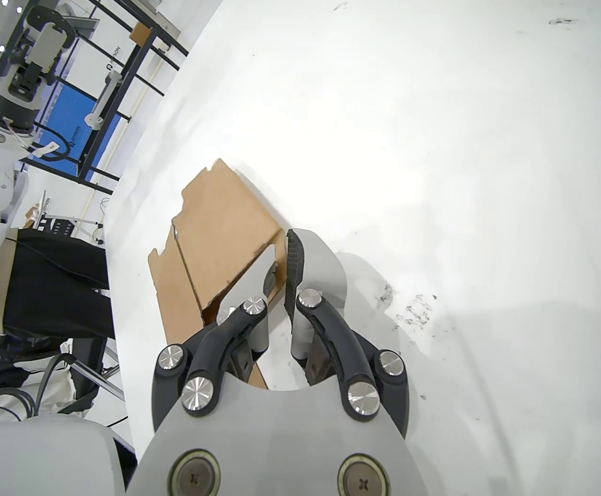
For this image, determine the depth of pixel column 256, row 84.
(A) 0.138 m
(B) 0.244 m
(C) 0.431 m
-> B
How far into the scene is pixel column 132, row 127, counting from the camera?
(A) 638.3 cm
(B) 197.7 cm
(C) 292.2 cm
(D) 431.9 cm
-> C
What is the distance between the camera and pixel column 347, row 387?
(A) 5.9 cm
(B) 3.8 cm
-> A
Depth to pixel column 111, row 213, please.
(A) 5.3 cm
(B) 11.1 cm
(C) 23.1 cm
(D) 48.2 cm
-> D
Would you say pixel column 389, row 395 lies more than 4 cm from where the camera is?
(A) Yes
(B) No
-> A
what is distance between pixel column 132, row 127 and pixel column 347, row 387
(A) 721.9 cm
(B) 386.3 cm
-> B
